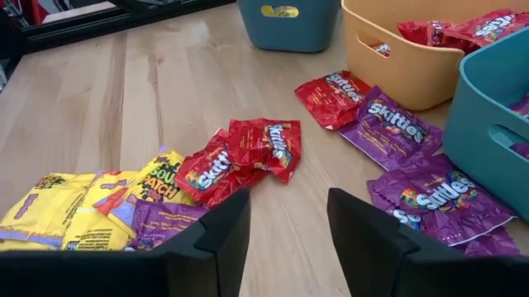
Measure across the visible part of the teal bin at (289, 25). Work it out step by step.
Actual size ≈ 11.6 cm
Opposite edges: (245, 26), (334, 26)
Size in the image = 334 - 245 = 89 px
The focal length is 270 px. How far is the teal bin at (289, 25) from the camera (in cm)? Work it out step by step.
Distance from the camera = focal length * actual size / size in the image = 270 * 11.6 / 89 = 35.2 cm
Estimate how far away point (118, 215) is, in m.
0.213
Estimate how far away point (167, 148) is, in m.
0.281
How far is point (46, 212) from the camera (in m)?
0.224
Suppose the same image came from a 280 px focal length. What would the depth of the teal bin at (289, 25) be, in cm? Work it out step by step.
Distance from the camera = focal length * actual size / size in the image = 280 * 11.6 / 89 = 36.5 cm
